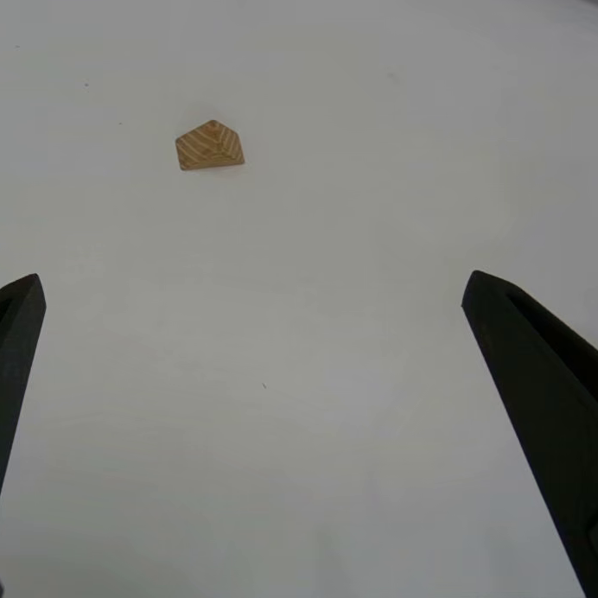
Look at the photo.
| width of the triangular block | 3.2 centimetres. |
| object length the triangular block | 4.7 centimetres. |
